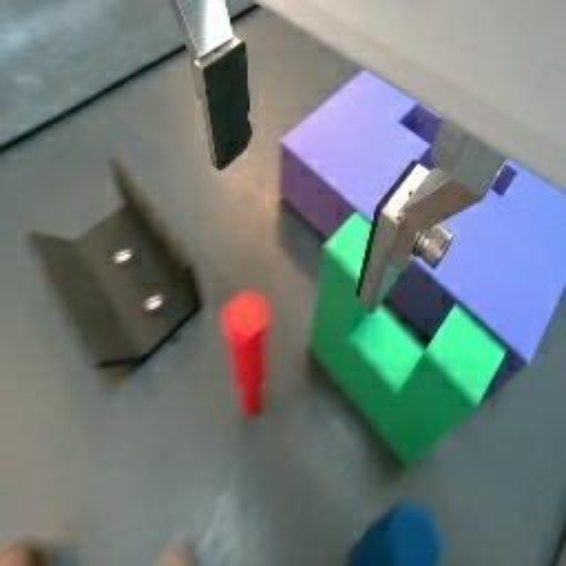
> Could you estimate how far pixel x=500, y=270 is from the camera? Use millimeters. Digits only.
255
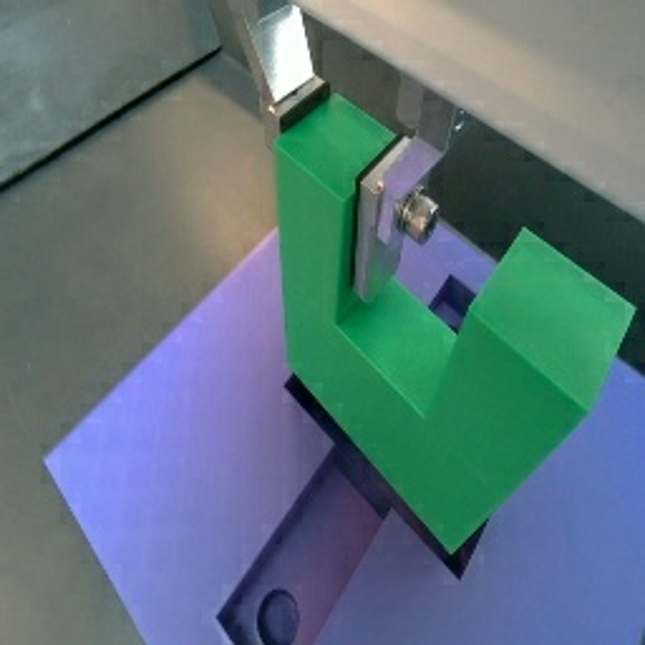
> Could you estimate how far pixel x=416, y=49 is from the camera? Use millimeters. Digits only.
73
